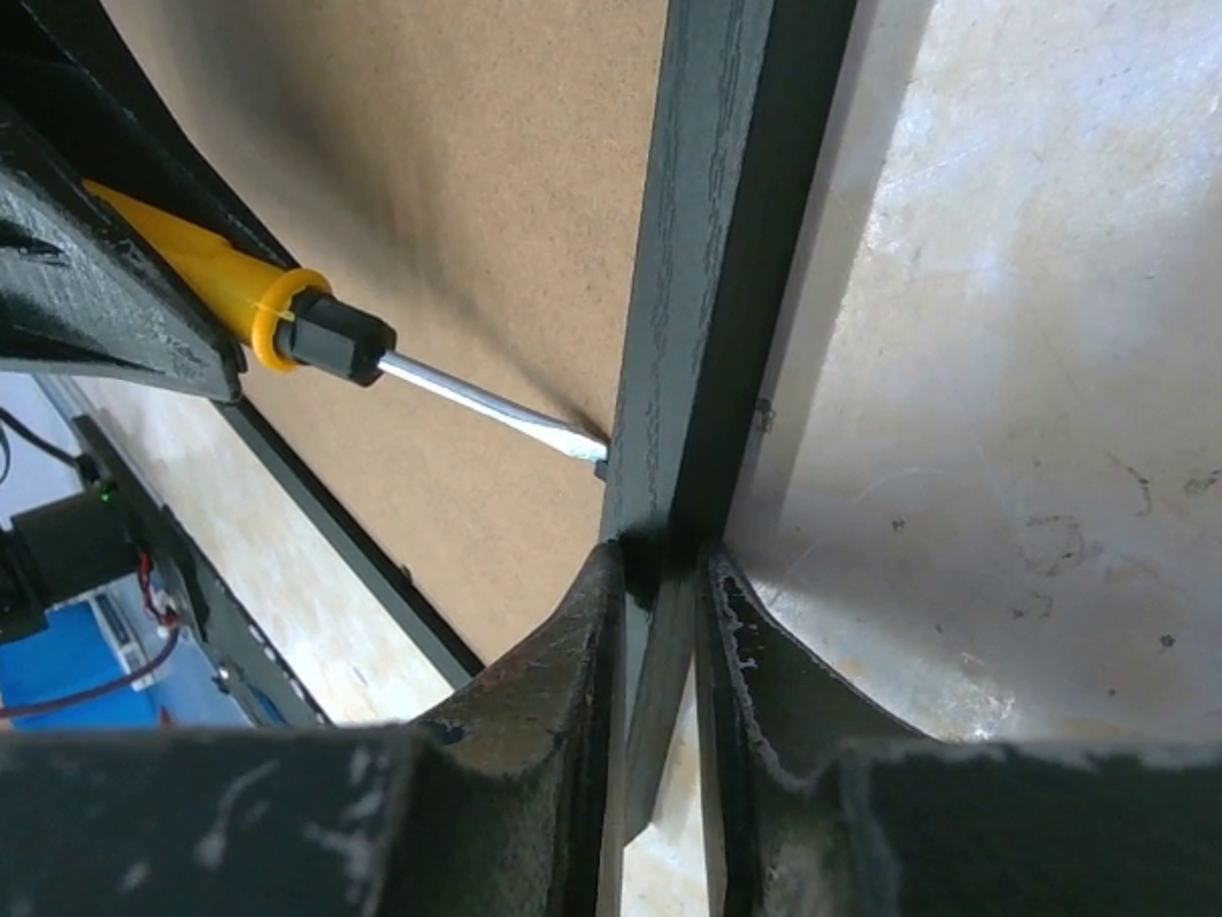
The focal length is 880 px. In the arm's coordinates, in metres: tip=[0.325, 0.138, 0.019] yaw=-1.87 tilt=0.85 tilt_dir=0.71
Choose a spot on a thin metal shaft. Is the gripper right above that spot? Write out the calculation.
Thin metal shaft: pixel (570, 443)
Spot straight below the gripper: (705, 538)
Offset right in the picture: about -0.015 m
Offset up in the picture: about 0.019 m
Picture right, in the arm's axes = (cos(yaw), sin(yaw)) = (cos(-1.87), sin(-1.87)) = (-0.295, -0.956)
Picture up, in the arm's axes = (-sin(yaw), cos(yaw)) = (0.956, -0.295)
Move = offset right * picture right + offset up * picture up = -0.015 * (-0.295, -0.956) + 0.019 * (0.956, -0.295) = (0.023, 0.009) m
Target = tip + move = (0.325, 0.138) + (0.023, 0.009) = (0.348, 0.147) m
Distance to move = sqrt(0.023^2 + 0.009^2) = 0.025 m
Lined up (within 0.02 m)? 0.025 >= 0.02, so no
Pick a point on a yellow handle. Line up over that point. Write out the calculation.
Yellow handle: pixel (243, 289)
Spot straight below the gripper: (705, 538)
Offset right in the picture: about -0.073 m
Offset up in the picture: about 0.039 m
Picture right, in the arm's axes = (cos(yaw), sin(yaw)) = (cos(-1.87), sin(-1.87)) = (-0.295, -0.956)
Picture up, in the arm's axes = (-sin(yaw), cos(yaw)) = (0.956, -0.295)
Move = offset right * picture right + offset up * picture up = -0.073 * (-0.295, -0.956) + 0.039 * (0.956, -0.295) = (0.059, 0.058) m
Target = tip + move = (0.325, 0.138) + (0.059, 0.058) = (0.384, 0.196) m
Distance to move = sqrt(0.059^2 + 0.058^2) = 0.083 m
Lined up before the move (within 0.02 m)? 0.083 >= 0.02, so no
